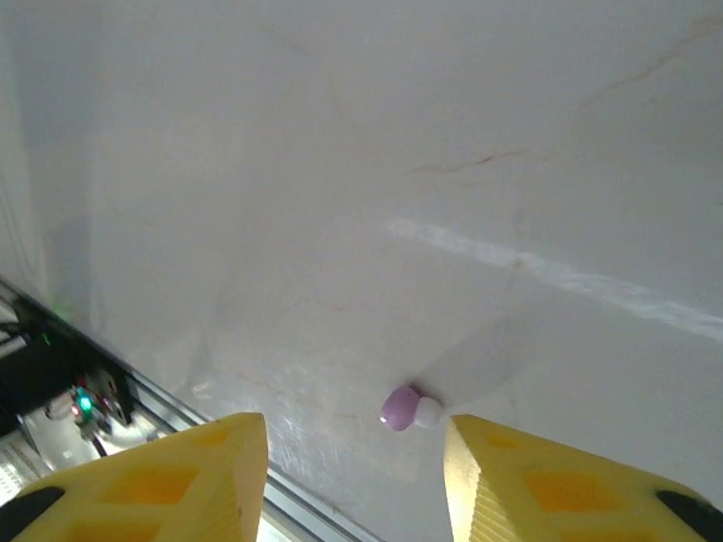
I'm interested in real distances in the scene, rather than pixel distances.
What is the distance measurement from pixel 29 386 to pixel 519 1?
0.484 m

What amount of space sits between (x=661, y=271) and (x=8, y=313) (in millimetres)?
662

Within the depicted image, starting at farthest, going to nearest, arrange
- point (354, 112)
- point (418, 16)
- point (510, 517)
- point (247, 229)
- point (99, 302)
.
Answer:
point (99, 302) → point (247, 229) → point (354, 112) → point (418, 16) → point (510, 517)

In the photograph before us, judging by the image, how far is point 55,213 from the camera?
36.3cm

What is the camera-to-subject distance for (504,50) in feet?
0.436

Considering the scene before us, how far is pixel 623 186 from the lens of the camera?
130 mm

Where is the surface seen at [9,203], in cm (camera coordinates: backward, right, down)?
(-41.7, -31.1, -5.9)

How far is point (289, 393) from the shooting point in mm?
270

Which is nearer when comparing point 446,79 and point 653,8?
point 653,8

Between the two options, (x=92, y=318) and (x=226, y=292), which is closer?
(x=226, y=292)

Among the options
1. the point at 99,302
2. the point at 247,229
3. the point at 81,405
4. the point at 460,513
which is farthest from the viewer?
the point at 81,405

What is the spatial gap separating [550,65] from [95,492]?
0.443ft

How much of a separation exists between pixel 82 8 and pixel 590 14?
24.0 centimetres

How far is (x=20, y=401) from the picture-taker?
42.2 cm

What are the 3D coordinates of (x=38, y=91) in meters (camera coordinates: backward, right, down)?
(-0.300, -0.206, -0.115)

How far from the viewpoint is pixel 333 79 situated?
0.169 meters

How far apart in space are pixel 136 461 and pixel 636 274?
0.132 m

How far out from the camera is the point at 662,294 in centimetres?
13.6

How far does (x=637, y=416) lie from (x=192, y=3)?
222 mm

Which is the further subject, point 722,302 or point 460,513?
point 722,302

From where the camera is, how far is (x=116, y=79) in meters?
0.245

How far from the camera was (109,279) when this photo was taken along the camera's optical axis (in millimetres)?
355

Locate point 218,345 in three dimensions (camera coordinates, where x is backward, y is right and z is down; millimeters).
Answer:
(-296, -87, 46)
